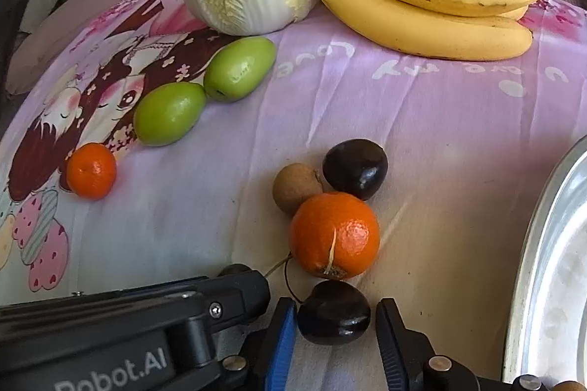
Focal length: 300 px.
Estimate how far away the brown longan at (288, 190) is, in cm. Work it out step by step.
Real span ≈ 2.4 cm
Edge pixels: (273, 200), (316, 172)
Span in pixels = sqrt((316 - 273)^2 + (200 - 172)^2) = 51 px
Distance from the camera = focal length * real span / span in pixels = 300 * 2.4 / 51 = 14.1 cm
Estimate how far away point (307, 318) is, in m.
0.11
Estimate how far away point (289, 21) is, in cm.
20.6
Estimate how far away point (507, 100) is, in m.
0.15
